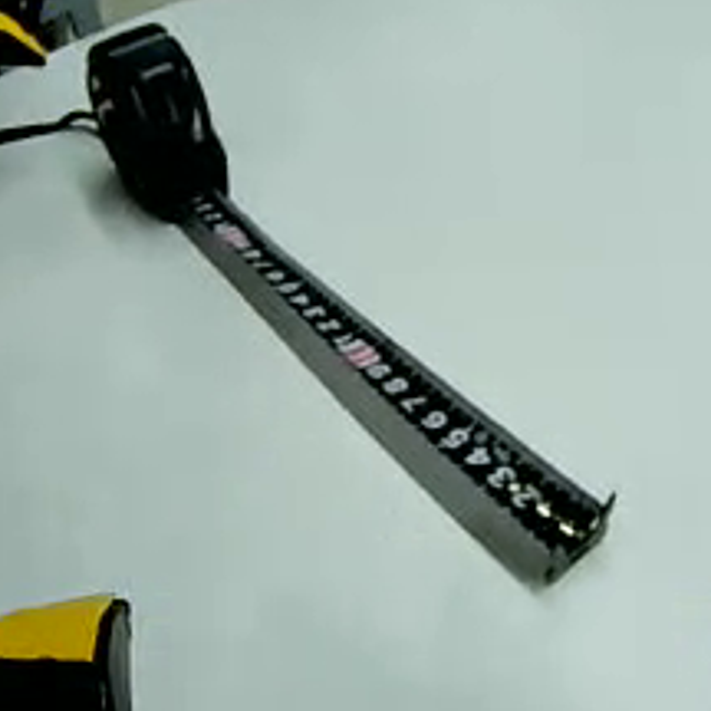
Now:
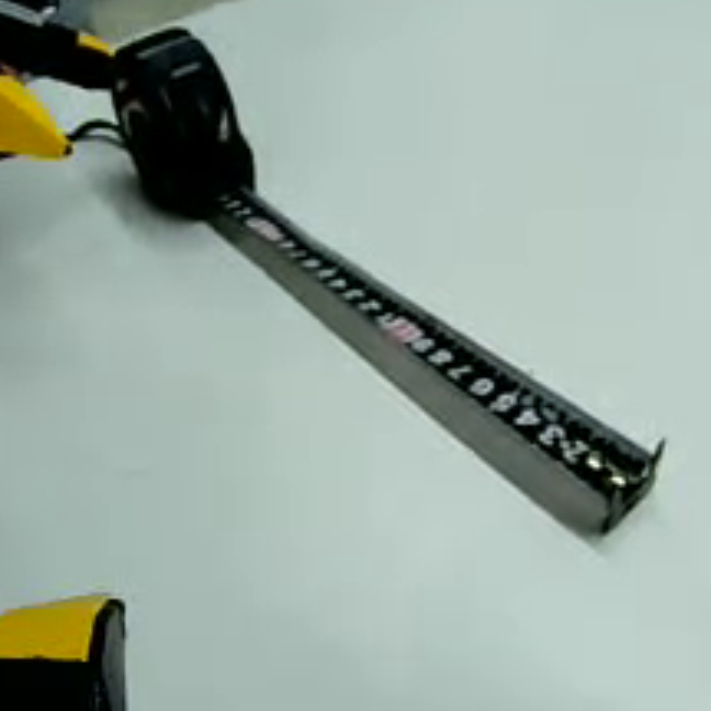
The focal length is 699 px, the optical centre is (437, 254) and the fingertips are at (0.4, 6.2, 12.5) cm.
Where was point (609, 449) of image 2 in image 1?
[560, 495]
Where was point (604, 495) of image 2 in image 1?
[548, 546]
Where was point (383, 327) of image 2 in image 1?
[340, 349]
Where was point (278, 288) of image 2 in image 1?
[241, 298]
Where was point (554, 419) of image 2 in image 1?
[506, 460]
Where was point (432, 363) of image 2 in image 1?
[386, 392]
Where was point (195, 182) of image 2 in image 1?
[167, 183]
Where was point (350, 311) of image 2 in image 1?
[310, 329]
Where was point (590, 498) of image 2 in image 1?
[536, 548]
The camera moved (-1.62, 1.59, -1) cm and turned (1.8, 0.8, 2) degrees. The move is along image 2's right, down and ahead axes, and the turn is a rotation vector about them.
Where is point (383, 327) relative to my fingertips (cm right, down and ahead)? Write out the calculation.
Match in image 1: (340, 349)
Lens distortion: small
With the camera's turn undone = (340, 349) rotated by (-1.8, -0.8, -2) degrees = (333, 375)
Parallax in x = 333 - 383 = -50 px
Pixels from centre = 333 - 437 = -104 px
Depth = (focal length * move right - pixels from centre * move ahead) / parallax = (699 * (-1.62) - (-104) * (-1)) / (-50) = (-1132.38 - 104) / (-50) = -1236.38 / (-50) = 24.7 cm
Right of the camera = (x - centre x) * depth / focal length = (383 - 437) * 24.7 / 699 = -1.9 cm
Down from the camera = (y - centre y) * depth / focal length = (327 - 254) * 24.7 / 699 = 2.6 cm
From the fingertips = (right, down, depth) - fingertips = (-1.9, 2.6, 24.7) - (0.4, 6.2, 12.5) = (-2.3, -3.6, 12.2) cm
Between the fingers? no
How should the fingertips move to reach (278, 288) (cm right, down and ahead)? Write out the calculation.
Match in image 1: (241, 298)
Lens distortion: small
With the camera's turn undone = (241, 298) rotated by (-1.8, -0.8, -2) degrees = (232, 327)
Parallax in x = 232 - 278 = -46 px
Pixels from centre = 232 - 437 = -205 px
Depth = (focal length * move right - pixels from centre * move ahead) / parallax = (699 * (-1.62) - (-205) * (-1)) / (-46) = (-1132.38 - 205) / (-46) = -1337.38 / (-46) = 29.1 cm
Right of the camera = (x - centre x) * depth / focal length = (278 - 437) * 29.1 / 699 = -6.6 cm
Down from the camera = (y - centre y) * depth / focal length = (288 - 254) * 29.1 / 699 = 1.4 cm
From the fingertips = (right, down, depth) - fingertips = (-6.6, 1.4, 29.1) - (0.4, 6.2, 12.5) = (-7.0, -4.8, 16.6) cm
Between the fingers? no
